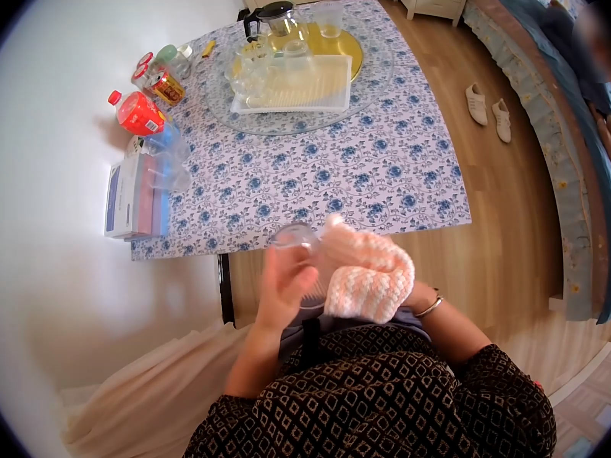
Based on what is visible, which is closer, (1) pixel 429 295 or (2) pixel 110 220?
(1) pixel 429 295

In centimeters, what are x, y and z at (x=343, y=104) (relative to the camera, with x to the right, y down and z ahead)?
(7.2, -23.7, 39.7)

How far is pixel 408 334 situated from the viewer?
0.35m

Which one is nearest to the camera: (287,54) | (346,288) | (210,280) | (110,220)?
(346,288)

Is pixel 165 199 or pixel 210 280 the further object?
pixel 210 280

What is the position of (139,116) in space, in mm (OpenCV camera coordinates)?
(-357, -242, 364)

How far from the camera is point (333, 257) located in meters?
0.31

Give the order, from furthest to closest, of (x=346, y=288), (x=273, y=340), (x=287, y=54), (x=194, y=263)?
(x=194, y=263) > (x=287, y=54) > (x=273, y=340) > (x=346, y=288)

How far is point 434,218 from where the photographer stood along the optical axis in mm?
388

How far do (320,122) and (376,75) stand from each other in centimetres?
19.4

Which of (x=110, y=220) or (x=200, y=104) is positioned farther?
(x=200, y=104)

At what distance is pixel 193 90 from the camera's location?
0.54 metres

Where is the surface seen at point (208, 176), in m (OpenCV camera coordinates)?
(-0.216, -0.116, 0.479)

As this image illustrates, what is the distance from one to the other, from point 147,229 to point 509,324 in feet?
5.30

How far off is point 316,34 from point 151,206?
1.945ft

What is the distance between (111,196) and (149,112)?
22.6cm

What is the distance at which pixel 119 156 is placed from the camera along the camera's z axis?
47.4 cm

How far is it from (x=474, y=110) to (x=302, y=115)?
1204 millimetres

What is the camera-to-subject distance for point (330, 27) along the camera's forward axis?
42.9 centimetres

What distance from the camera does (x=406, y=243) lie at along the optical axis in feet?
3.22

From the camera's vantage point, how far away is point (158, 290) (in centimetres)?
62.0

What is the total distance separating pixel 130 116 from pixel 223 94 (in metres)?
0.25

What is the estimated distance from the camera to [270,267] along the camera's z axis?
27.9 cm
